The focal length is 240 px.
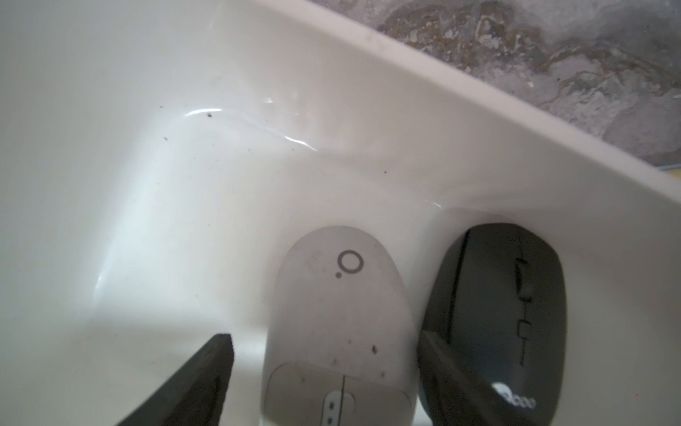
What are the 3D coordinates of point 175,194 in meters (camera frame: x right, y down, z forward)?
(-0.076, -0.007, 0.120)

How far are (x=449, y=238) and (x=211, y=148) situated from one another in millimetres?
134

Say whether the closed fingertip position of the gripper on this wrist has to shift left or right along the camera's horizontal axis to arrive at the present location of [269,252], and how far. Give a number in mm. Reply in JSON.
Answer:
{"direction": "left", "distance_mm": 31}

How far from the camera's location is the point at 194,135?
0.12m

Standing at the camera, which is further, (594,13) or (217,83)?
(594,13)

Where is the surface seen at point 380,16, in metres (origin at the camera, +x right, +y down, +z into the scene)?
(0.030, -0.099, 0.130)

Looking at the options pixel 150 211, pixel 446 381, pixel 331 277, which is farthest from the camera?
pixel 150 211

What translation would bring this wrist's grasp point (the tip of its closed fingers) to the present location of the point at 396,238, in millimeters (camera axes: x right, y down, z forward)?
(37, -36, 35)

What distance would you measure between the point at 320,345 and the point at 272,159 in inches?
3.30

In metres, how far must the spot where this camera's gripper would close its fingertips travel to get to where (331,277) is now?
0.03

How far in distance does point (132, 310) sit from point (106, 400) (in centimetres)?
4.6

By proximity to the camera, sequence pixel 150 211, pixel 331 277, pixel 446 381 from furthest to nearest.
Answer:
pixel 150 211, pixel 331 277, pixel 446 381

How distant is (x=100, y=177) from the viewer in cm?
11.6

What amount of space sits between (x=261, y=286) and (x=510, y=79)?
0.18m

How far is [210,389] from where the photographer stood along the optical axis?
7.9cm

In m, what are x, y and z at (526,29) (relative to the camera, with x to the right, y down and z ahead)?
(0.115, -0.096, 0.136)

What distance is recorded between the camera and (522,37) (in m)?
0.14

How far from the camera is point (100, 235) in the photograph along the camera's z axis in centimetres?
11.8

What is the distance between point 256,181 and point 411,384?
0.11m

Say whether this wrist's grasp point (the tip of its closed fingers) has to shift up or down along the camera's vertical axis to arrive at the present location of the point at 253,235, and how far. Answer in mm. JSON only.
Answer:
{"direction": "up", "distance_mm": 38}

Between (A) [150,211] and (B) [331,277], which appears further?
(A) [150,211]

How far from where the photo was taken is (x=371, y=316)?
0.09m

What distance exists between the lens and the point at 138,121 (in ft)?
0.38

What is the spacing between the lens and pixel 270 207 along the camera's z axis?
0.12 metres

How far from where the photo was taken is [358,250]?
0.11 meters

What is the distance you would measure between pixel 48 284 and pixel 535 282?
23.4 centimetres

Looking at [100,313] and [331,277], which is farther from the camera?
[100,313]
